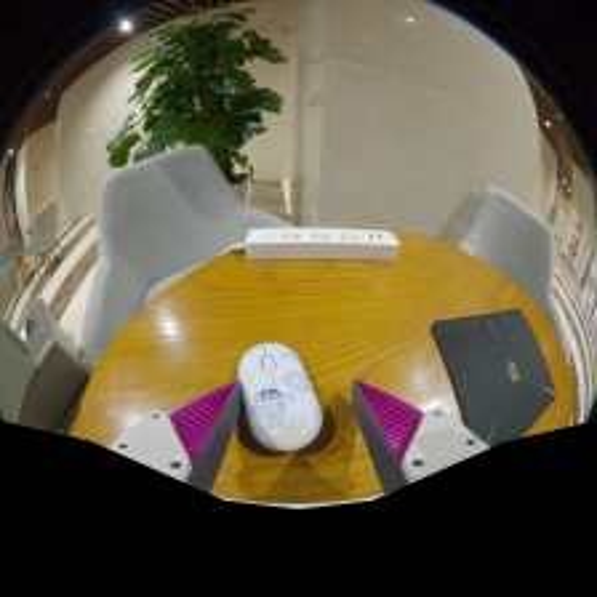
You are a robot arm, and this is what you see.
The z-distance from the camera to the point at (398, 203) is 76.2 cm.
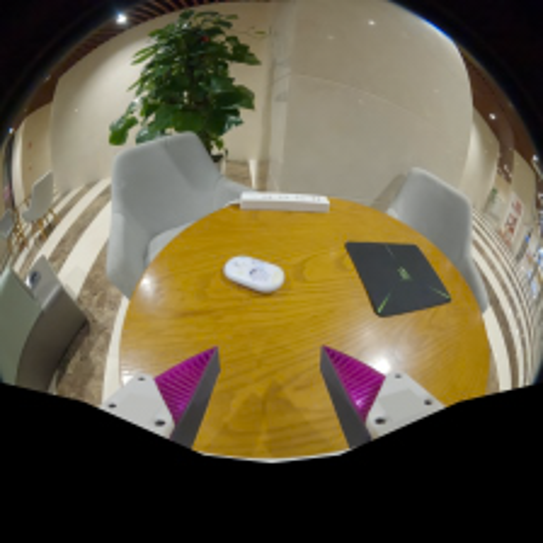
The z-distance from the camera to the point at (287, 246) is 43.4 cm.
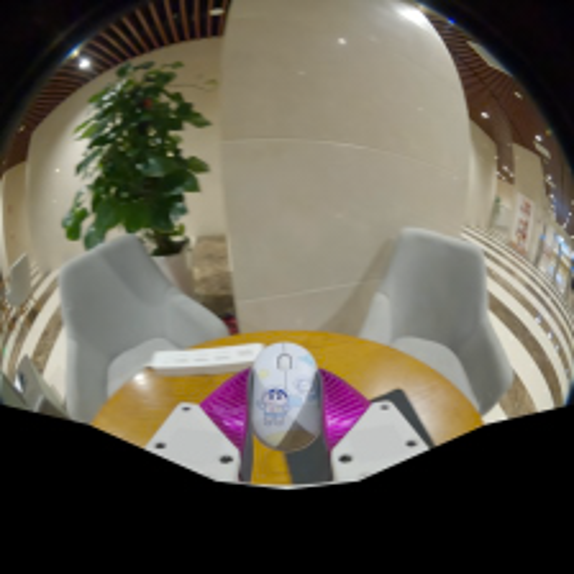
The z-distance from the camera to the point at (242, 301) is 89.2 cm.
